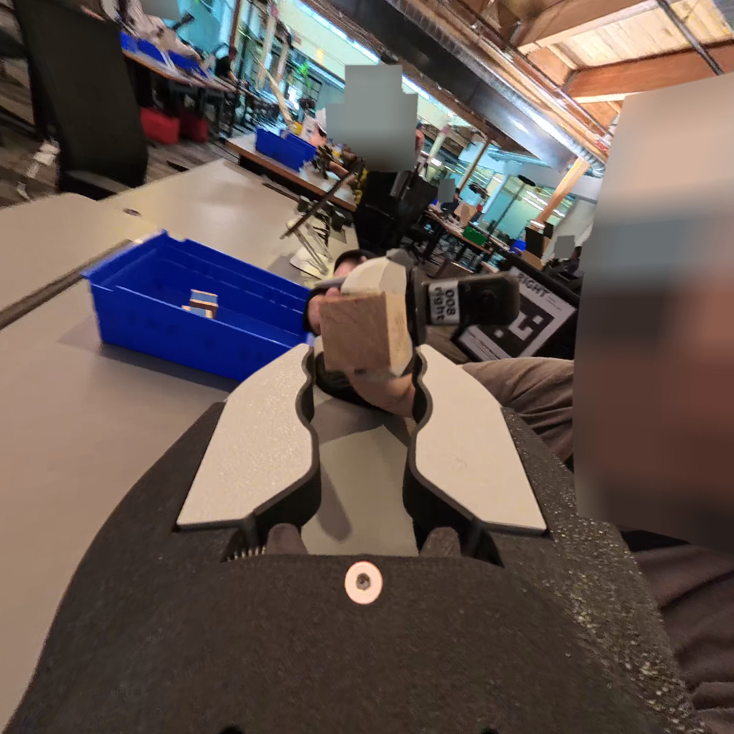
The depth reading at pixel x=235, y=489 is three inches.
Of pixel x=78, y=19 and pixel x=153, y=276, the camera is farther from pixel x=78, y=19.
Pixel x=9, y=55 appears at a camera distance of seventy-two inches.
